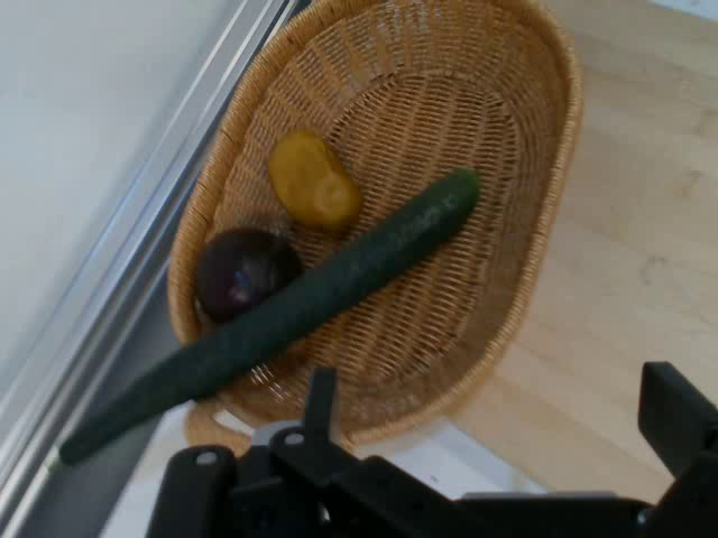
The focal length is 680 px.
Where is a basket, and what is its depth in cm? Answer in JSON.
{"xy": [561, 168], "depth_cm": 41.9}
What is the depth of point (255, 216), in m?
0.556
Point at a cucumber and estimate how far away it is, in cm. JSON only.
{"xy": [303, 303], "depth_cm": 44.5}
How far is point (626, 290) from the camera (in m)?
0.451
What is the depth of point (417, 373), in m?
0.476
